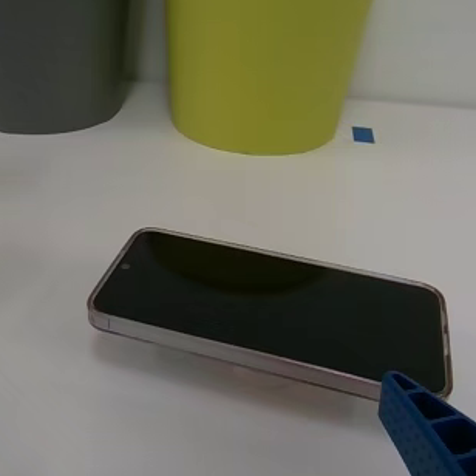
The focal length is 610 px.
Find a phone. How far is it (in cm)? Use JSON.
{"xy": [272, 311], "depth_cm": 28.4}
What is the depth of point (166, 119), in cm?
59.4
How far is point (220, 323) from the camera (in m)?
0.275
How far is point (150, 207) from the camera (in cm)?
44.3
